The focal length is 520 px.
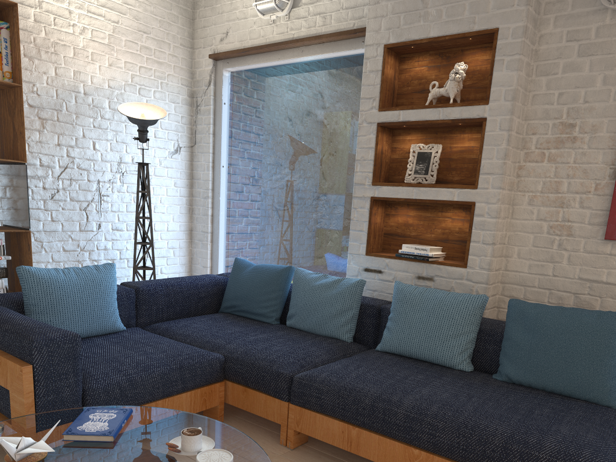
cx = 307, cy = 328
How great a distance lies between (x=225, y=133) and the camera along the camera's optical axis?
4384mm

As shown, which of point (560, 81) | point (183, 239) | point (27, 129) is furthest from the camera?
point (183, 239)

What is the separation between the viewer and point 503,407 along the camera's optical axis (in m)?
2.16

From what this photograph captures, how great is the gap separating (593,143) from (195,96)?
313 cm

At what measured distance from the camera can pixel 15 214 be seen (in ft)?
10.8

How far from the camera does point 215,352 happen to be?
286 centimetres

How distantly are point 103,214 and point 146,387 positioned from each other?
2128mm

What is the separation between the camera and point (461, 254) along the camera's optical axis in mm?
3192

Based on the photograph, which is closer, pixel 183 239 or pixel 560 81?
pixel 560 81

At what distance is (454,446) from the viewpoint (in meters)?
2.03

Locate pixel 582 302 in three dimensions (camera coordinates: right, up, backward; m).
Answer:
(1.48, 0.14, -2.82)

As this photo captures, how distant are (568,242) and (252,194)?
96.9 inches

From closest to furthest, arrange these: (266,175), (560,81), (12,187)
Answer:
(560,81) < (12,187) < (266,175)

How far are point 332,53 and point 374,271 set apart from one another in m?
1.56

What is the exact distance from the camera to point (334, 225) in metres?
3.85

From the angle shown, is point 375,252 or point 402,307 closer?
point 402,307

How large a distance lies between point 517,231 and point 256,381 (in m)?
1.69

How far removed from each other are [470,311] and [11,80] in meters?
2.92

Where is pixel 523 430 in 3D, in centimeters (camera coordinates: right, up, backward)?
(81, -38, -197)

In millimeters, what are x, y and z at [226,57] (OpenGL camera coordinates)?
(-644, 2144, -4145)

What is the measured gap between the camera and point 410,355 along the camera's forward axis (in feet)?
9.10

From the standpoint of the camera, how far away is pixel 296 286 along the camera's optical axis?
331 centimetres

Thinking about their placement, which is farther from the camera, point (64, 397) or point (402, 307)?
point (402, 307)
